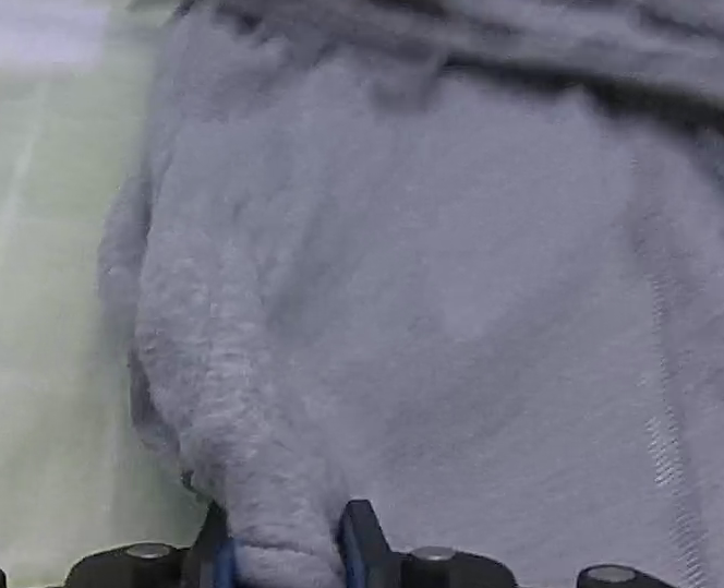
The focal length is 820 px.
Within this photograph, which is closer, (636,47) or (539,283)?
(539,283)

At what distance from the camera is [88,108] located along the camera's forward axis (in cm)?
23.4

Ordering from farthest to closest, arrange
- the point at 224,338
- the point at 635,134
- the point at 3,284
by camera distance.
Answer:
the point at 635,134 > the point at 3,284 > the point at 224,338

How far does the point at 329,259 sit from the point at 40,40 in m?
0.12

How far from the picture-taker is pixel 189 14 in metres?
0.26

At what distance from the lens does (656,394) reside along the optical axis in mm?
226

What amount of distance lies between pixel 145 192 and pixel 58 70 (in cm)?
6.3

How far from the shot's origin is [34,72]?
23.6 centimetres

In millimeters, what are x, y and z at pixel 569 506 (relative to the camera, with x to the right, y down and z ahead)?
(53, 53, 196)

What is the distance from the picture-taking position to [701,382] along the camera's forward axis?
0.773 ft

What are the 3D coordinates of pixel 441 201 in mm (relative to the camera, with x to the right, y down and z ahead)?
(24, -28, 248)

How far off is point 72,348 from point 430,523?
0.10m

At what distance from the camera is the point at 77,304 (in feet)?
0.64

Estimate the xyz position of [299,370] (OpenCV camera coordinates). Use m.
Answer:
(-0.015, 0.018, 0.192)

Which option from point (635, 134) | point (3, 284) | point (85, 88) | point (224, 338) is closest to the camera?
point (224, 338)

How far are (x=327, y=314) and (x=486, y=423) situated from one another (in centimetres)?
4.9

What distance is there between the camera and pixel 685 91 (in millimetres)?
300

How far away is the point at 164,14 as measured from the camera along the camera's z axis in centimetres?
26.8

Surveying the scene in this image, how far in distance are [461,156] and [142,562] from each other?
0.635ft

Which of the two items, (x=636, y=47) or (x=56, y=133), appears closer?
(x=56, y=133)

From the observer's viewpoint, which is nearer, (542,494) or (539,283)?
(542,494)

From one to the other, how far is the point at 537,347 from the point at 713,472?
6.3 centimetres

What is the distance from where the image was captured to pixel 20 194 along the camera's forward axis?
0.687 ft
